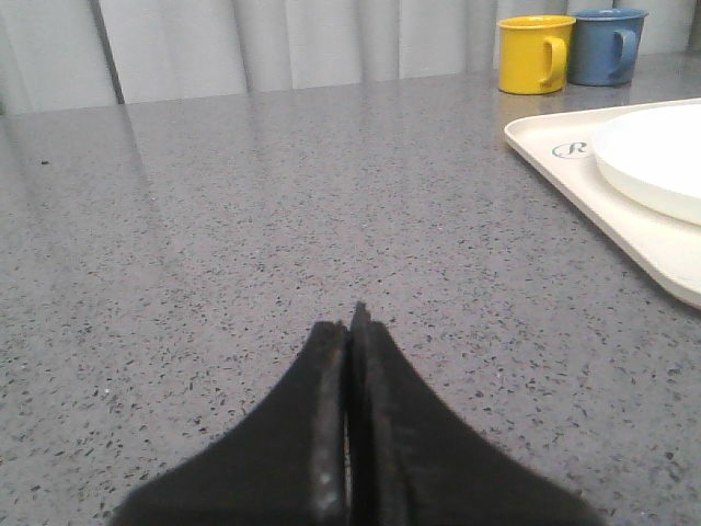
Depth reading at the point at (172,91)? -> 66.3 cm.
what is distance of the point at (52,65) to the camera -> 63.8 cm.
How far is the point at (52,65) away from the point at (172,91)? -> 13.8 cm.
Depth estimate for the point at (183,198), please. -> 38.5 cm.
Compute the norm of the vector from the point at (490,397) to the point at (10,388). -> 19.2 cm.
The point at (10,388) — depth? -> 22.2 cm.
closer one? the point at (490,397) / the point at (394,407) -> The point at (394,407).
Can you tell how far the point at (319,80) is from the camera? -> 67.9 cm.
